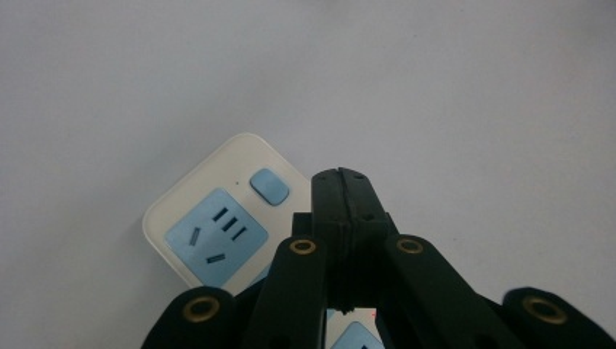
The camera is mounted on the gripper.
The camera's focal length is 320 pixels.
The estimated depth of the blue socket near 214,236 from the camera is 13.9 cm.
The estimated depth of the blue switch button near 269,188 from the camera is 14.8 cm.
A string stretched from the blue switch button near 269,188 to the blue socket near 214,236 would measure 3.3 cm.
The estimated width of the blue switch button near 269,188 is 1.2 cm.
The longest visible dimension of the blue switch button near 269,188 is 1.9 cm.
